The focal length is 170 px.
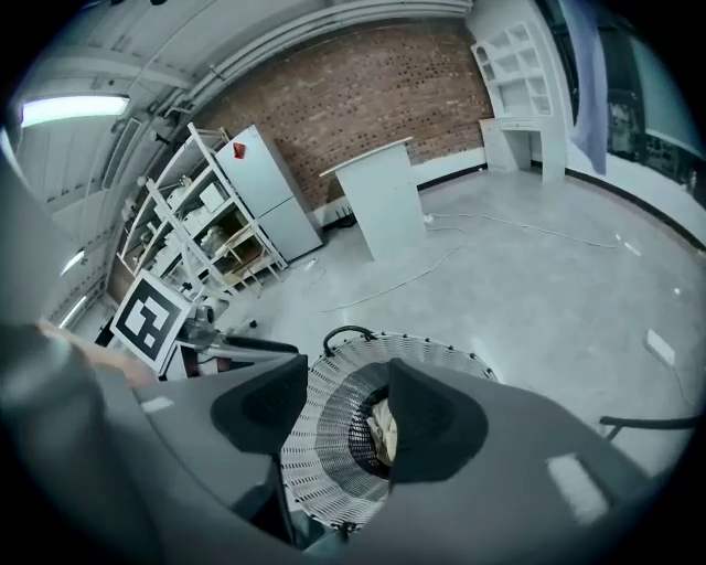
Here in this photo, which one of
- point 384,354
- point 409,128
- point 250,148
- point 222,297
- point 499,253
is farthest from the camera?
point 409,128

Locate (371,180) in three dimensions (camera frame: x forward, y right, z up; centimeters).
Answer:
(93.2, 13.1, 59.4)

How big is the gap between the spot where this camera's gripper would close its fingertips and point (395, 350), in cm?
30.6

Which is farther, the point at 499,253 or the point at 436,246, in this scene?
the point at 436,246

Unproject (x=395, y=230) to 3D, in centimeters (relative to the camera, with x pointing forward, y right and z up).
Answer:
(113.7, 32.5, 33.6)

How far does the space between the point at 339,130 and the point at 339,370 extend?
94.50 inches

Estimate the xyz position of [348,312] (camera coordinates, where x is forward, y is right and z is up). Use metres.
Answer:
(1.005, -0.011, -0.220)

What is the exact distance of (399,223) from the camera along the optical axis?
1.109 metres

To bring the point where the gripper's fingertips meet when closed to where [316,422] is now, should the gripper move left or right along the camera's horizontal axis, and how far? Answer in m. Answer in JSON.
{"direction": "left", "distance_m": 0.083}

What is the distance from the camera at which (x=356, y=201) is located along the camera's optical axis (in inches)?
39.69

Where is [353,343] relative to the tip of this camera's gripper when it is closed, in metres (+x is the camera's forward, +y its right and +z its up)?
(0.268, 0.016, -0.104)

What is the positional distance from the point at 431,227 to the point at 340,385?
53.12 inches

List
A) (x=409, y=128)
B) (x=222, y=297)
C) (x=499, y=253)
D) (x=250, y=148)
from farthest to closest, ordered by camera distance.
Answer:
1. (x=409, y=128)
2. (x=250, y=148)
3. (x=222, y=297)
4. (x=499, y=253)

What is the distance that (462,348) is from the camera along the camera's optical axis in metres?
0.568

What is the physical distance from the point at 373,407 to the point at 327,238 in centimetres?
194.3

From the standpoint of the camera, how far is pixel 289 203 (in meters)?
1.600

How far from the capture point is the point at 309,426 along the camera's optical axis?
1.111 ft

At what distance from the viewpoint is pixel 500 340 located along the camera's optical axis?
50.6cm

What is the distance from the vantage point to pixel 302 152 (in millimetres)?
1781

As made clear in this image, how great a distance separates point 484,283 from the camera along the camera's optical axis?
723 millimetres

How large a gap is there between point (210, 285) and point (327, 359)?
2644 mm

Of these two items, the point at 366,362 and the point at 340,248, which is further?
the point at 340,248

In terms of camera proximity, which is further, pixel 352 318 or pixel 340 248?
pixel 340 248

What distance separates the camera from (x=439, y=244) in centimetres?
110.5

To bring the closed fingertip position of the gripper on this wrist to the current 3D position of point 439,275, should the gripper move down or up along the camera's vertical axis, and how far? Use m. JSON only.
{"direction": "up", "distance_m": 0.064}

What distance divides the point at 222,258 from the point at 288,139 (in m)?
1.850

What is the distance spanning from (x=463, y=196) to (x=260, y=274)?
2.784 metres
